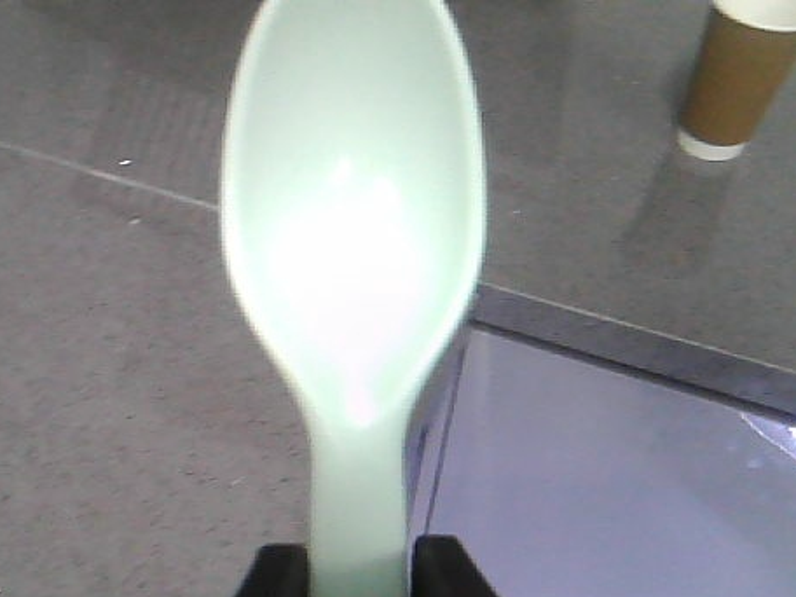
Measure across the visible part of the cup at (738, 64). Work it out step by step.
Real span ≈ 7.5 cm
Edges: (702, 42), (778, 89)
Span in pixels = √((778 − 702)² + (89 − 42)²) = 89 px
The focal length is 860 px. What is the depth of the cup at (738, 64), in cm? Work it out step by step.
Depth = focal length × real span ÷ span in pixels = 860 × 7.5 ÷ 89 = 72.5 cm
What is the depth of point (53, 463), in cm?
54.6
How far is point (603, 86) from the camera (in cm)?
84.6
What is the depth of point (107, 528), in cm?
51.6
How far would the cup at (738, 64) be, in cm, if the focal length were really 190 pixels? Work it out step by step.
Depth = focal length × real span ÷ span in pixels = 190 × 7.5 ÷ 89 = 16.0 cm
